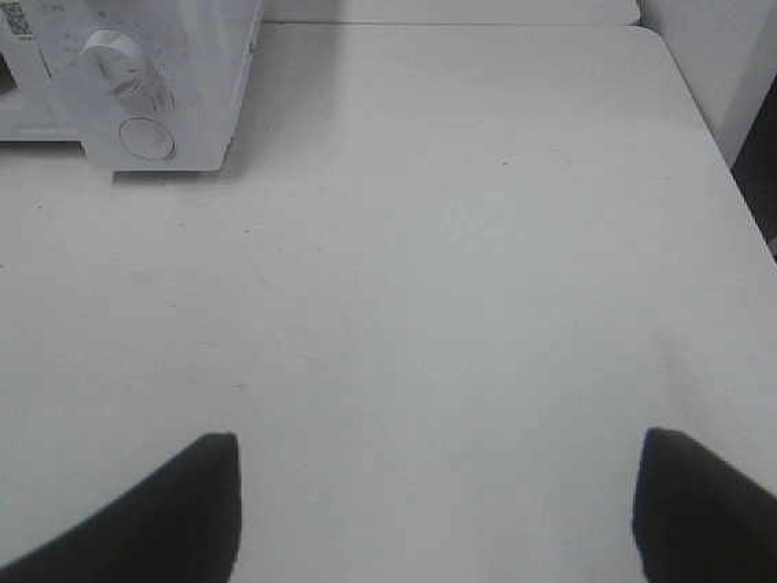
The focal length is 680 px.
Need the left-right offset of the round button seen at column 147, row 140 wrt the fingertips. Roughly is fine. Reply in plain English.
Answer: It comes to 20 cm left.
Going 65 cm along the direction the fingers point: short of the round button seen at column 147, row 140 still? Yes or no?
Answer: no
